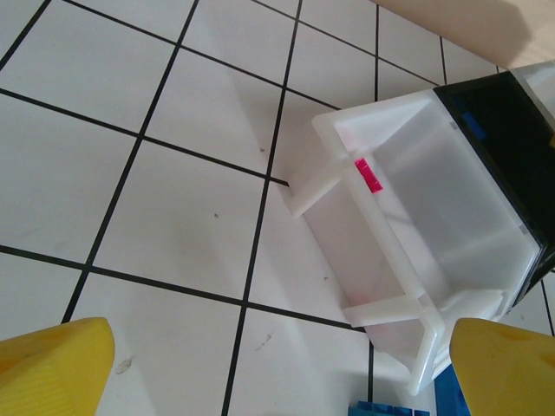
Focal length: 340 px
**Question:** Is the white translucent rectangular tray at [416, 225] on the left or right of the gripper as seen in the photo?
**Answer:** Should be right.

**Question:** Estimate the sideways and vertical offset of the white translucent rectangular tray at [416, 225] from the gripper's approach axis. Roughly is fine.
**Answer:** Move 12 cm to the right and 8 cm down.

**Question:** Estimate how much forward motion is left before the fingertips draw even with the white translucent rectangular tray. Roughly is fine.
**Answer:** It's 20 cm.

